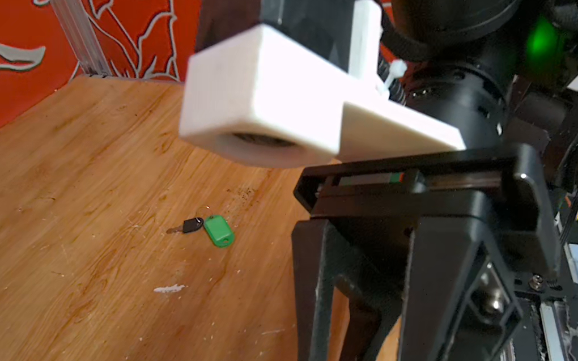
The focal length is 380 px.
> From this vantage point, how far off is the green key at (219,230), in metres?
0.435
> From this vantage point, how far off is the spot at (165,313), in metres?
0.368
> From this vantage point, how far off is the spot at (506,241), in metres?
0.125
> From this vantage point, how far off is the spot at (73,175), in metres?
0.557
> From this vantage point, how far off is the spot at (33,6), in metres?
0.756
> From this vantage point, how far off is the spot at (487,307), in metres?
0.130
